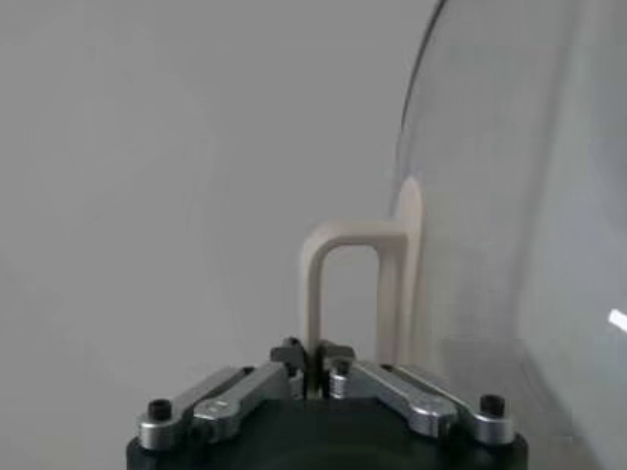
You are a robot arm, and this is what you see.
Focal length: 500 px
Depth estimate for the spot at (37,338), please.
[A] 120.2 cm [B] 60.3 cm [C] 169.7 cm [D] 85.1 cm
[B]
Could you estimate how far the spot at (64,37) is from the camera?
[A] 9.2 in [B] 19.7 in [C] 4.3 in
[B]
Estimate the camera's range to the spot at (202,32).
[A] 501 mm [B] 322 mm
[A]
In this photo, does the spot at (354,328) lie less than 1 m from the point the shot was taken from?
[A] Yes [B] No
[A]
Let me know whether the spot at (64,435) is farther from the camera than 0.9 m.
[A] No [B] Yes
[A]
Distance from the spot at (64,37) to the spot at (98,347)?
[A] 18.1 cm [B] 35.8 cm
[B]
